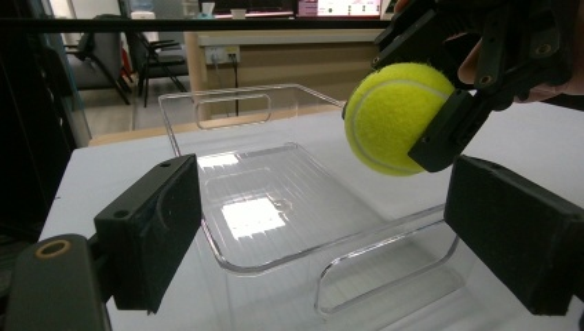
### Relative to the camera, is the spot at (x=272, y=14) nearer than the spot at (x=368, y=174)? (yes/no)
No.

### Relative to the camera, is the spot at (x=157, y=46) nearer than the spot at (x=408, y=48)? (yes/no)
No.

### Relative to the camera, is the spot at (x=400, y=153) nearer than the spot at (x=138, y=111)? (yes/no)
Yes.

